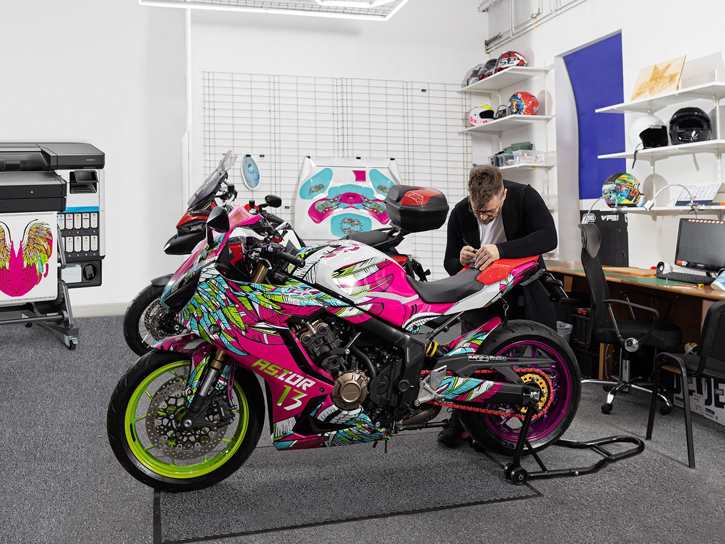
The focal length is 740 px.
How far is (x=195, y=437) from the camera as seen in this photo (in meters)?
2.37

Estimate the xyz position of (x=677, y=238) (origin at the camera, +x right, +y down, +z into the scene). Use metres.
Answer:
(1.73, -0.19, 4.38)

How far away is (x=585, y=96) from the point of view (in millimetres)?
5294

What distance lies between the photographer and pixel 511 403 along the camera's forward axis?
2.65 metres

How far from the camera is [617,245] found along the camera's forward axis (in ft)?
15.6

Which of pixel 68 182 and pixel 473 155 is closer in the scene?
pixel 68 182

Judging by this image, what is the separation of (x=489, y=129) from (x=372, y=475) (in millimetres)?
4059

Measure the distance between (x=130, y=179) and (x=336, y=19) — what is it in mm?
2096

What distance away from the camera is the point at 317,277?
2.32 metres

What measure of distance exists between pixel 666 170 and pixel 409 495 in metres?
2.94

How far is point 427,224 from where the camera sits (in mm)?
2582

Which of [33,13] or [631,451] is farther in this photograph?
[33,13]

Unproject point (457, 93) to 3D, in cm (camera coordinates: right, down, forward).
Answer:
(78, -150, 634)

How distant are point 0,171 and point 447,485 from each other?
143 inches

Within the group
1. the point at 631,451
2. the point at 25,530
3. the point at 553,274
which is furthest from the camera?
the point at 553,274

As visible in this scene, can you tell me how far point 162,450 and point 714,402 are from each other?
2546 mm

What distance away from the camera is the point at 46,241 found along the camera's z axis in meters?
4.65

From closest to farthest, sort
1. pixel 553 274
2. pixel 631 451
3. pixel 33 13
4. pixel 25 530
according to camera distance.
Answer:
pixel 25 530 → pixel 631 451 → pixel 553 274 → pixel 33 13

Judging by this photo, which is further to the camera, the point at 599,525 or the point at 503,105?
the point at 503,105

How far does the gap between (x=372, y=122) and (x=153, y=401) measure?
13.7 feet

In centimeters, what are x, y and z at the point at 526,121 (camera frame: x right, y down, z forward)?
(120, -111, 568)

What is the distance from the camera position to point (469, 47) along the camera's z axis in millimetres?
6393

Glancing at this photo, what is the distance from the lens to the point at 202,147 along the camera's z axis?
5.53 metres
